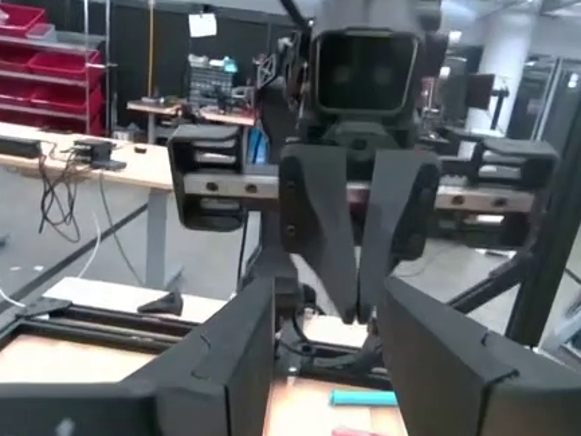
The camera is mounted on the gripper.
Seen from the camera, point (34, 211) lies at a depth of 340 centimeters.
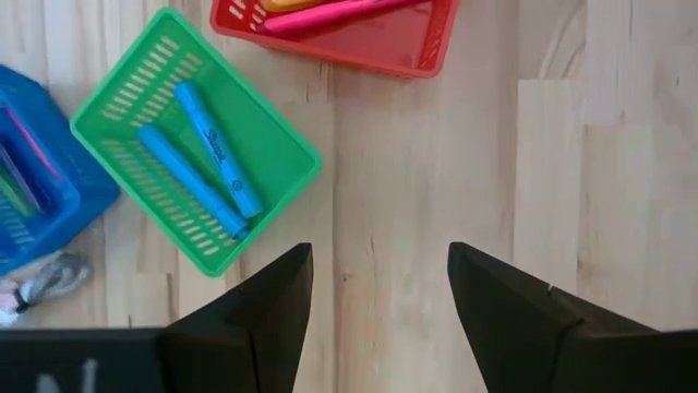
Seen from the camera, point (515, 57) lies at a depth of 26 centimeters.
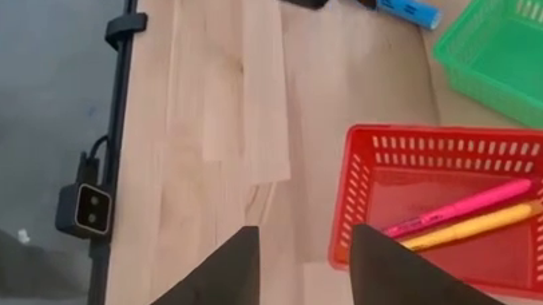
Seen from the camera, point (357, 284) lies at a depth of 10 centimeters.
